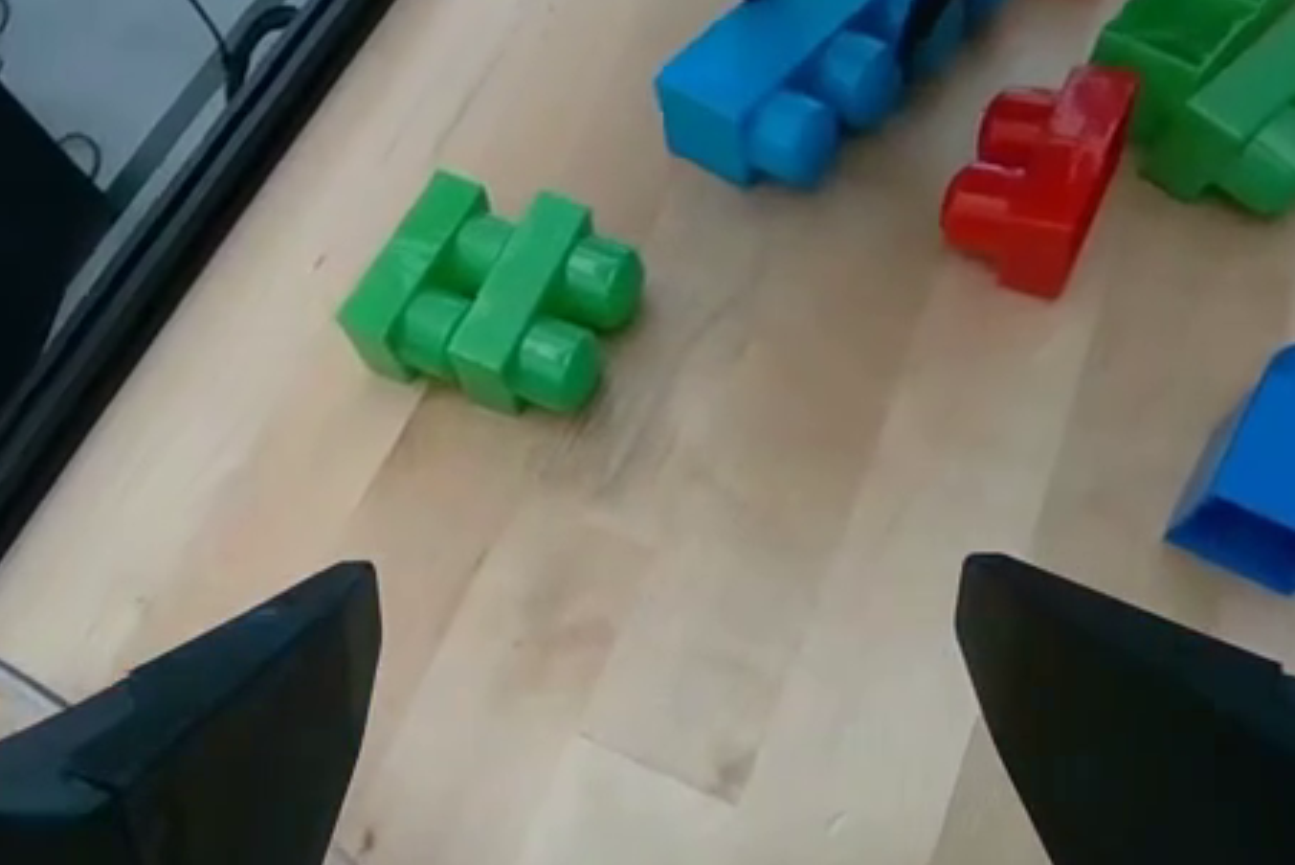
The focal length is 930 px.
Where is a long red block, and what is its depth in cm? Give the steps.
Location: (1020, 202)
Edges: (994, 265), (1078, 69)
Apparent size = sqrt((1078 - 994)^2 + (265 - 69)^2) = 213 px
True size ≈ 6.5 cm
Distance = focal length * true size / apparent size = 930 * 6.5 / 213 = 28.4 cm
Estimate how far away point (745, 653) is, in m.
0.255
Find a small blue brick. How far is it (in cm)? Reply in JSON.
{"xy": [785, 76], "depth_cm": 29.0}
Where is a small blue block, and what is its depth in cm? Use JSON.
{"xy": [1290, 478], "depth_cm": 21.5}
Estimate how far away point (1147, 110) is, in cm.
27.8
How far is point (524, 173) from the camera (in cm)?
34.7
